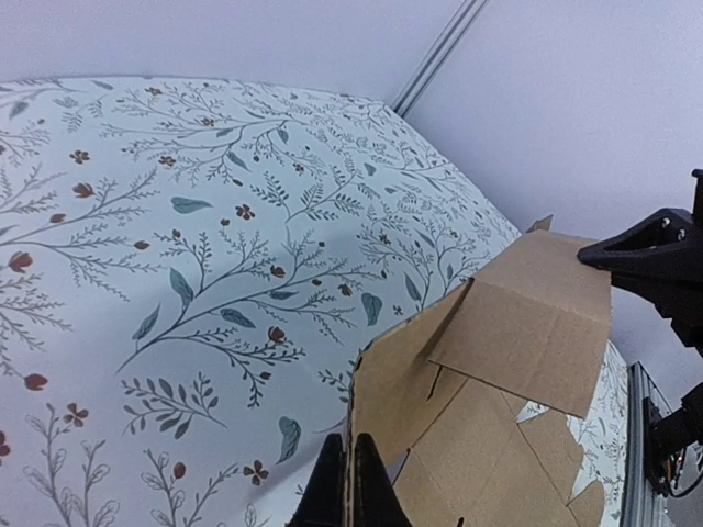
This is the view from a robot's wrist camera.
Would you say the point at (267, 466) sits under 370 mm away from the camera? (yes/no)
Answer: Yes.
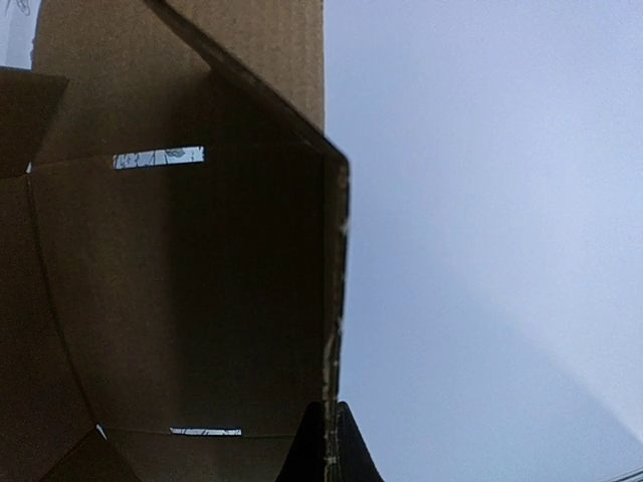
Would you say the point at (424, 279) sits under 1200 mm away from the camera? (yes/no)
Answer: Yes.
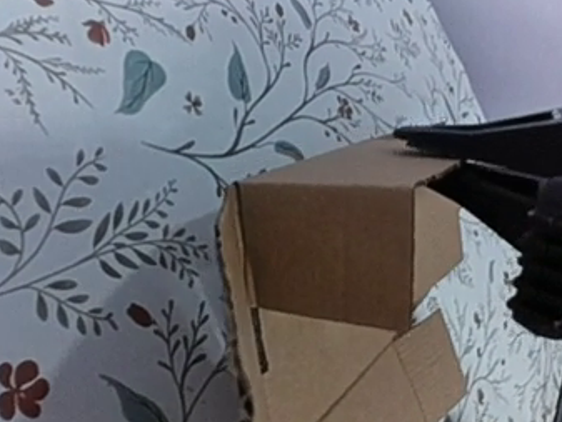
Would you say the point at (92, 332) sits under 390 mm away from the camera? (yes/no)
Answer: Yes.
